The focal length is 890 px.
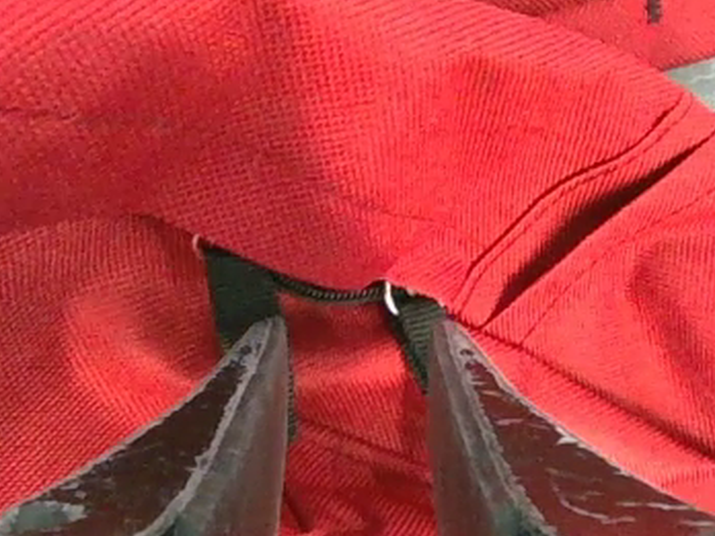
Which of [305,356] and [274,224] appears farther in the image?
[305,356]

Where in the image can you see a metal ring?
[389, 294]

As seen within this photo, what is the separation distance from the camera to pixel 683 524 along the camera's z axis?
71 mm

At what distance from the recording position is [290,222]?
0.442 feet

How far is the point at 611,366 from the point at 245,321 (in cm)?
8.5

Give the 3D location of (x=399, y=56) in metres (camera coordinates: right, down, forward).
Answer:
(0.006, -0.030, 0.123)

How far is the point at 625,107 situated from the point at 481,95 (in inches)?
1.26

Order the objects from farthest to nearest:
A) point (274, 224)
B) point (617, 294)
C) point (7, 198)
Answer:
point (617, 294) → point (274, 224) → point (7, 198)

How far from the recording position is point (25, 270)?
4.94 inches

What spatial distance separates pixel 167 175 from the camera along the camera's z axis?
0.386ft

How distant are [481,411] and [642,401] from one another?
102 millimetres

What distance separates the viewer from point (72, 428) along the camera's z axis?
0.14 metres

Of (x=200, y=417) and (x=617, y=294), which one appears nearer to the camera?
(x=200, y=417)

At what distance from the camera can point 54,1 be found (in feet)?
0.30

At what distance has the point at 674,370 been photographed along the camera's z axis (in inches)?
7.44

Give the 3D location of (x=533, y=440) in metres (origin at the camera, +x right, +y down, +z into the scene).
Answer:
(0.019, 0.018, 0.095)

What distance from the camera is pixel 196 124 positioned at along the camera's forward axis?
114 mm

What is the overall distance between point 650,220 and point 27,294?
0.11m
